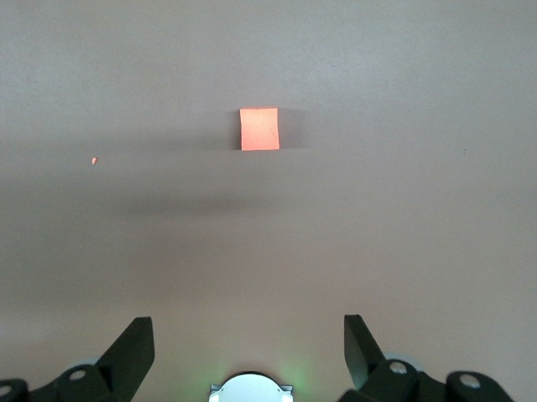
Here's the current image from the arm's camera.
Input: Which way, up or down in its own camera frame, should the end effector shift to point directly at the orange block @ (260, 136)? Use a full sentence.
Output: In my own camera frame, to point at the orange block @ (260, 136) I have to go up.
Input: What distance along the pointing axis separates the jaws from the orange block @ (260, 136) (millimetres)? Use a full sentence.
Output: Along the gripper's pointing direction, the orange block @ (260, 136) lies ahead of the fingertips by 356 millimeters.
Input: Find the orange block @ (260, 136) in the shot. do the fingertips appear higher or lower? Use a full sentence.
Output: The fingertips are lower in the shot.
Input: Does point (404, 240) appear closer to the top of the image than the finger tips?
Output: Yes.
